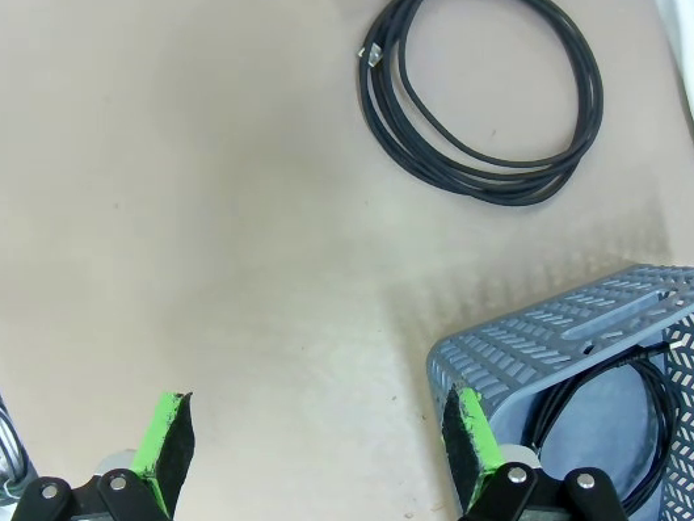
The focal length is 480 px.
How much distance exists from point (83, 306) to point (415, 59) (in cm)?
27.2

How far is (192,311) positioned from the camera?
28.8cm

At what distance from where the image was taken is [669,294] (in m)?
0.225

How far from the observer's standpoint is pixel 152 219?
280 millimetres

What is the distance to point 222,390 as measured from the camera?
294mm

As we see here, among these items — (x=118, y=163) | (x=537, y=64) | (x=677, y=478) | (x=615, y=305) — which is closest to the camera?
(x=615, y=305)

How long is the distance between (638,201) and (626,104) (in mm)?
76

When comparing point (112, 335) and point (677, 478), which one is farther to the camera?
point (677, 478)

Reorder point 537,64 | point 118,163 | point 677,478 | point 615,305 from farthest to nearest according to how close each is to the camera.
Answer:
point 677,478
point 537,64
point 118,163
point 615,305

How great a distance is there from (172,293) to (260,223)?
0.071 metres

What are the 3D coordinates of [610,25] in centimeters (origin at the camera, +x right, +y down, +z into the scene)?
(21.1, -18.6, 30.4)

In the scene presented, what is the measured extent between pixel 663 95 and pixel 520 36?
14.1cm

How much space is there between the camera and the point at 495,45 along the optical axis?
0.295m

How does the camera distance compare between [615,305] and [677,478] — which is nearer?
[615,305]

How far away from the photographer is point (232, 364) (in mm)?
293

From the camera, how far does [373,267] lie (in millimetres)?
298

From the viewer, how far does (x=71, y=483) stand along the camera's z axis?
288mm

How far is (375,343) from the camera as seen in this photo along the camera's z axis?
0.993ft

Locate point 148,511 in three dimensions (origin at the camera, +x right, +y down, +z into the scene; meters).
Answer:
(-0.037, 0.048, 0.076)

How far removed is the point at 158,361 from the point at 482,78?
28.6 cm

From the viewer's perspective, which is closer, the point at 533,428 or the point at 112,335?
the point at 112,335

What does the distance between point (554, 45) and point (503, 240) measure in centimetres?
15.1

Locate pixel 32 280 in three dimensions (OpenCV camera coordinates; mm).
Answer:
(-214, 13, 273)
